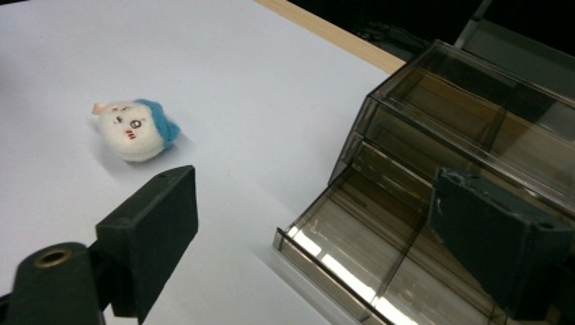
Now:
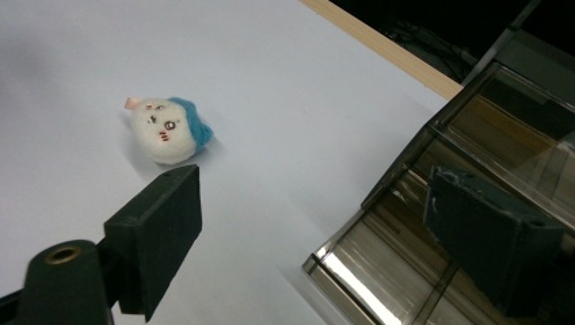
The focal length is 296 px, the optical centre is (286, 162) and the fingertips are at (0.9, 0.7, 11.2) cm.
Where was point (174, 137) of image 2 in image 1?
[140, 135]
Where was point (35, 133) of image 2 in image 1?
[4, 144]
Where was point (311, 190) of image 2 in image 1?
[279, 175]
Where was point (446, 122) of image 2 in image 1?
[389, 93]
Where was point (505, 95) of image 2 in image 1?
[446, 67]
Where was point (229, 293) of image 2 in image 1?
[203, 275]
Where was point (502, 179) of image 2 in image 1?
[452, 144]
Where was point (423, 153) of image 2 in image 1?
[371, 123]
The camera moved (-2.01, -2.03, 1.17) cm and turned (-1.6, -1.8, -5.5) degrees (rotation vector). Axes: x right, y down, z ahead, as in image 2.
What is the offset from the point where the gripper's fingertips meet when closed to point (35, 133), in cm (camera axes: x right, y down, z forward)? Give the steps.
Match in image 1: (4, 144)
Lens distortion: small
Without the rotation = (4, 144) rotated by (1.6, 1.8, 5.5) degrees = (24, 110)
Shift in y = 110 - 133 = -23 px
Pixels from centre = 110 - 162 = -52 px
Depth = (focal length · move down - pixels from centre · move ahead) / shift = (296 · (-2.03) - (-52) · 1.17) / (-23) = (-600.88 - (-60.84)) / (-23) = -540.04 / (-23) = 23.5 cm
Right of the camera ≈ -20.2 cm
Down from the camera ≈ -2.3 cm
From the fingertips = (right, down, depth) - fingertips = (-20.2, -2.3, 23.5) - (0.9, 0.7, 11.2) = (-21.1, -3.0, 12.3) cm
Would the fingertips close on that exact spot? no
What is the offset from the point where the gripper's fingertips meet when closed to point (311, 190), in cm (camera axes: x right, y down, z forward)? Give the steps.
Match in image 1: (279, 175)
Lens distortion: small
Without the rotation = (279, 175) rotated by (1.6, 1.8, 5.5) degrees = (287, 166)
Shift in x = 287 - 311 = -24 px
Pixels from centre = 287 - 286 = 1 px
Depth = (focal length · move right - pixels from centre · move ahead) / shift = (296 · (-2.01) - 1 · 1.17) / (-24) = (-594.96 - 1.17) / (-24) = -596.13 / (-24) = 24.8 cm
Right of the camera = (x - centre x) · depth / focal length = (311 - 286) · 24.8 / 296 = 2.1 cm
Down from the camera = (y - centre y) · depth / focal length = (190 - 162) · 24.8 / 296 = 2.3 cm
From the fingertips = (right, down, depth) - fingertips = (2.1, 2.3, 24.8) - (0.9, 0.7, 11.2) = (1.2, 1.6, 13.6) cm
Would the fingertips close on that exact spot? no
